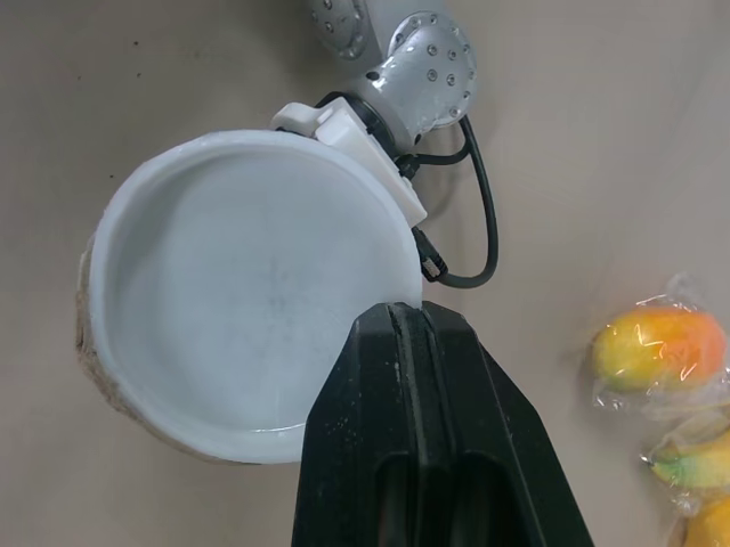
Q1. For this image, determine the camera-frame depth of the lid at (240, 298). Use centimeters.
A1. Around 10.5 cm.

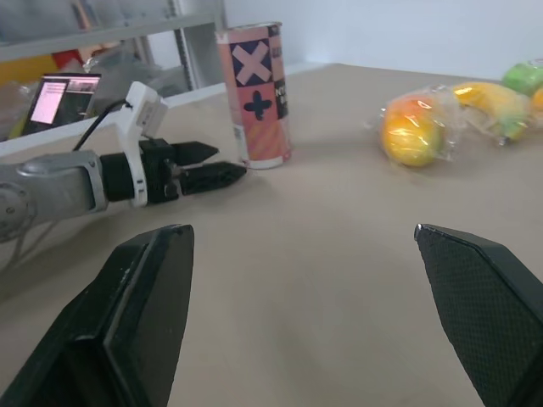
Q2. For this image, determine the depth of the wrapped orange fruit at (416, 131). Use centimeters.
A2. Around 31.8 cm.

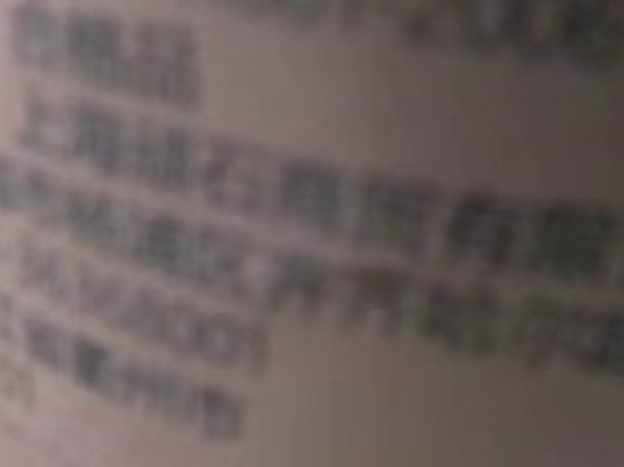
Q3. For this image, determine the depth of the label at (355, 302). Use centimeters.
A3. Around 4.8 cm.

